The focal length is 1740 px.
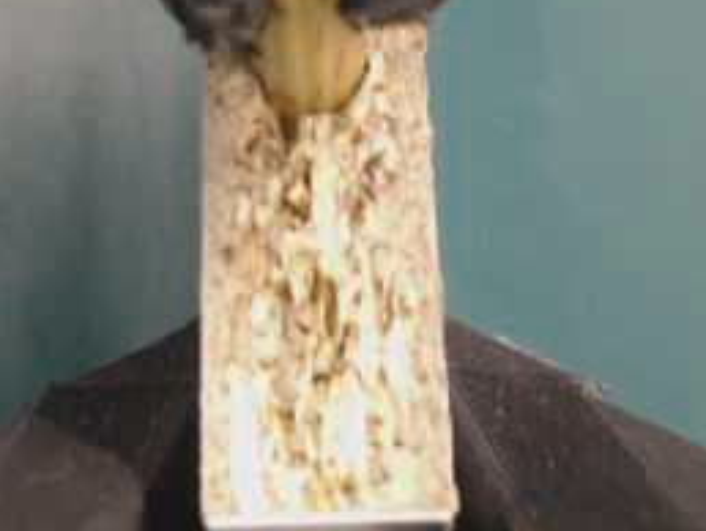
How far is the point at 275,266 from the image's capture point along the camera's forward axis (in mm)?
129

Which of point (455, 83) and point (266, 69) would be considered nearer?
point (266, 69)

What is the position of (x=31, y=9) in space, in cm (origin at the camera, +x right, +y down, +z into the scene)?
(-3.8, -3.0, 20.4)

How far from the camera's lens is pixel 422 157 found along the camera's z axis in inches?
5.35

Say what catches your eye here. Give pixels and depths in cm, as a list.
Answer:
- wooden board (324, 302): 12.5 cm
- rod (302, 17): 13.8 cm

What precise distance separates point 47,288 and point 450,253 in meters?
0.044

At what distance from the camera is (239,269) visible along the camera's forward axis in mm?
133

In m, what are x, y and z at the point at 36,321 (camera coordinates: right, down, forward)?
(-0.034, 0.006, 0.185)

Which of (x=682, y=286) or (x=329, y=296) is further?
(x=682, y=286)

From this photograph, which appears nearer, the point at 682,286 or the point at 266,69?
the point at 266,69

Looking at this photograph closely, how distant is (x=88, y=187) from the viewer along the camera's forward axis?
192 mm

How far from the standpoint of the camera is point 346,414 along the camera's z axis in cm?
12.4

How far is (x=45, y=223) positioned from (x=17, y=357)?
0.054 feet

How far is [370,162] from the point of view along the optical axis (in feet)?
0.445

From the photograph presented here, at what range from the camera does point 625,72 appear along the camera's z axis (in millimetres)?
200

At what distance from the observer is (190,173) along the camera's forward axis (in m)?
0.193

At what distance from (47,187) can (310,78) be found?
0.058 meters
